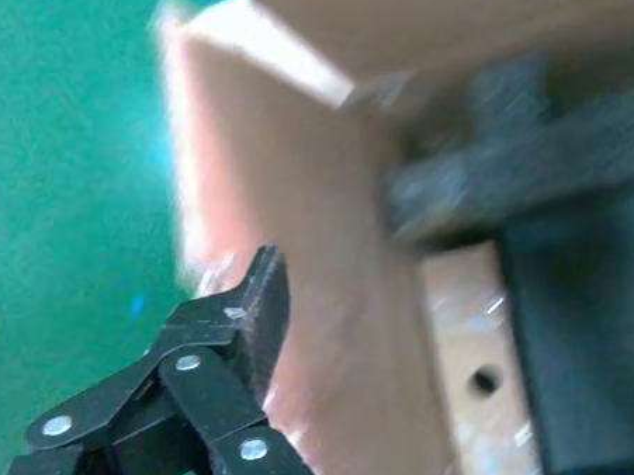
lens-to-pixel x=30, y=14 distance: 20 inches
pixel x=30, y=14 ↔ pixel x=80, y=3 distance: 2 inches
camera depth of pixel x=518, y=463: 14 inches
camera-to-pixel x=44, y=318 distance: 20 inches
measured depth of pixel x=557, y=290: 13 inches
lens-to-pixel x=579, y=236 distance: 13 inches
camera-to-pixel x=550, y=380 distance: 13 inches
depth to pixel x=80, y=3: 20 inches
